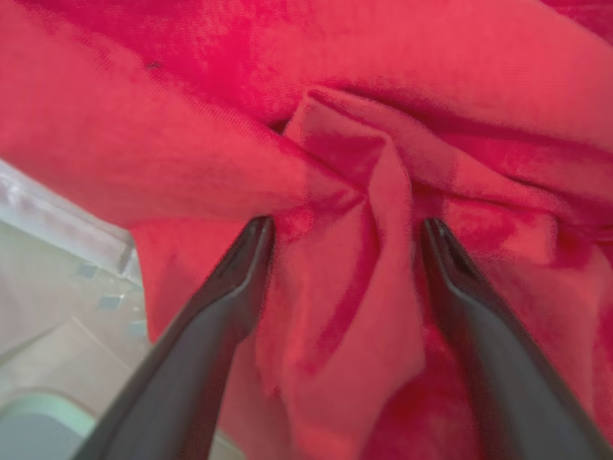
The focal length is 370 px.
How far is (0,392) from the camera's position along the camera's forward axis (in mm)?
84

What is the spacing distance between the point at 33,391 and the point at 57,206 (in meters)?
0.046

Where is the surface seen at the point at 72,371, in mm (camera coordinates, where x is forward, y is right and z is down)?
(97, -58, 35)

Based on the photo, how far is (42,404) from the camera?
88mm

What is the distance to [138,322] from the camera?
0.380ft

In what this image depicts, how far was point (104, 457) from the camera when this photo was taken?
5.6 centimetres

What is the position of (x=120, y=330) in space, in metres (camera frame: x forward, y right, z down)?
(0.112, -0.053, 0.029)

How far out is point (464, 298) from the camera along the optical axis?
76 mm

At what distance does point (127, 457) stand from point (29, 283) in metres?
0.068

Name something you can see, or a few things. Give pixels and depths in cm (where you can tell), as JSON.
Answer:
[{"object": "clothing", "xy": [458, 61]}, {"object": "basket", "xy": [4, 311], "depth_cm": 9.6}]

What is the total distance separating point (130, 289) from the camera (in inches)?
4.70

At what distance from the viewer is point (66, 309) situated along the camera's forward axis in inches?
4.16

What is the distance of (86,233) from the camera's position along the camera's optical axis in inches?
4.21
